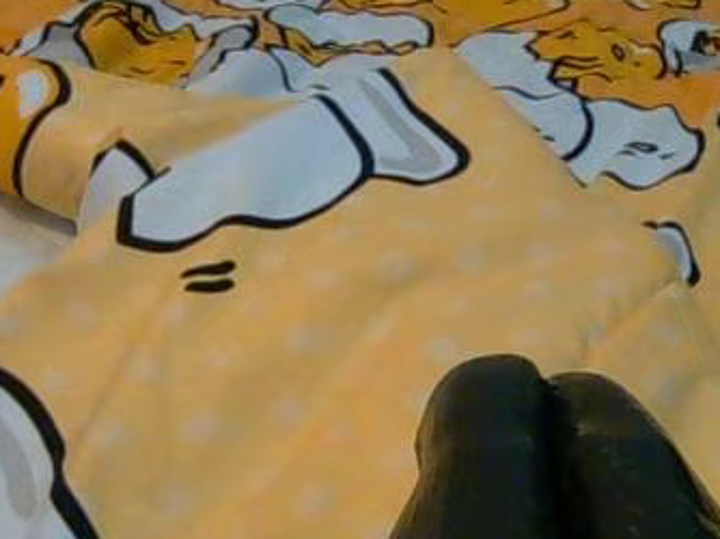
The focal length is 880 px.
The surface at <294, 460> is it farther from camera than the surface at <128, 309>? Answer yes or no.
no
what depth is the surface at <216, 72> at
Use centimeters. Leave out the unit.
61.0
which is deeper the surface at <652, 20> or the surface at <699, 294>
surface at <652, 20>
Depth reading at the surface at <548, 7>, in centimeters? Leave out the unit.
80.7
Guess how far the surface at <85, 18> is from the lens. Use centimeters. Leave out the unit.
67.1
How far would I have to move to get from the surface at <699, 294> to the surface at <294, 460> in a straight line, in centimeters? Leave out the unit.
22.8
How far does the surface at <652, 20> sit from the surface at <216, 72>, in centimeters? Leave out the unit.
41.2
